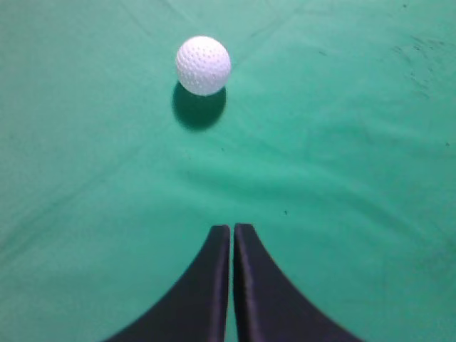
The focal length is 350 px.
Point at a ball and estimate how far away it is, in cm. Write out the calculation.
Location: (203, 63)
Opposite edges: (203, 36), (203, 95)
Span in the image = 95 - 36 = 59 px
Actual span: about 3.9 cm
Depth = focal length * actual span / span in the image = 350 * 3.9 / 59 = 23.1 cm
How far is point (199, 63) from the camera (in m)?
0.233
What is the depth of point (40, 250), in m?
0.232
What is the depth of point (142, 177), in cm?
24.9
